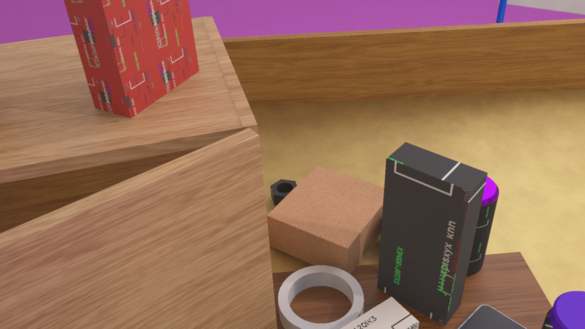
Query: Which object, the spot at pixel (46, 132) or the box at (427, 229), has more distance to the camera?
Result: The box at (427, 229) is deeper.
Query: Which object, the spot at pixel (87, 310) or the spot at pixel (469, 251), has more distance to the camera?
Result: The spot at pixel (469, 251) is deeper.
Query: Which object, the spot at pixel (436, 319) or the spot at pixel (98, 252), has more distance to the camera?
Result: The spot at pixel (436, 319) is deeper.
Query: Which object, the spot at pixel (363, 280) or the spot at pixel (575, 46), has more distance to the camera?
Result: The spot at pixel (575, 46) is deeper.
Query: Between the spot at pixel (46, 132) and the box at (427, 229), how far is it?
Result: Roughly 0.371 meters.
